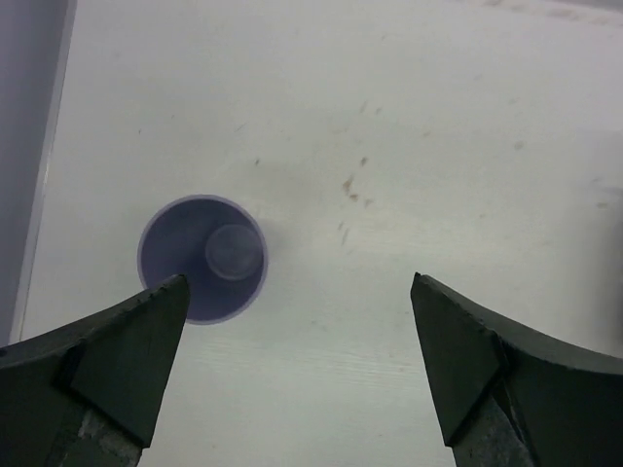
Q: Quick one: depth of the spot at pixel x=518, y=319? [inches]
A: 15.4 in
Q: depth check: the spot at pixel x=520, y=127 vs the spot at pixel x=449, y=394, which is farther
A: The spot at pixel x=520, y=127
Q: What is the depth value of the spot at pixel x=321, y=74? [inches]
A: 15.1 in
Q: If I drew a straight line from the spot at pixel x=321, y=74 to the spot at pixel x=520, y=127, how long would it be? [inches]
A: 8.4 in
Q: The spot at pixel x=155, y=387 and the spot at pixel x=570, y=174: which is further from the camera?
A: The spot at pixel x=570, y=174
